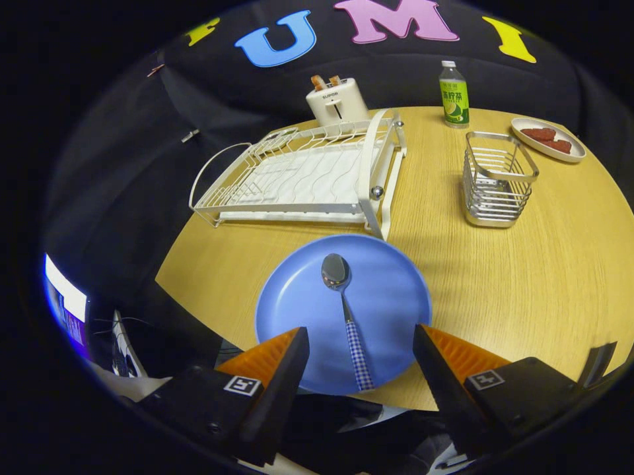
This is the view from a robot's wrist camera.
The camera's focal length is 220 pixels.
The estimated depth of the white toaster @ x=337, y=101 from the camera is 39.4 cm.
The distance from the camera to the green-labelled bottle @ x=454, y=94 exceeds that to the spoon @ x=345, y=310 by 6.5 cm.
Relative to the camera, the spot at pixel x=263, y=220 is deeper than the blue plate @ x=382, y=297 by 19.5 cm.
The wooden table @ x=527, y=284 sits 14.4 cm from the camera.
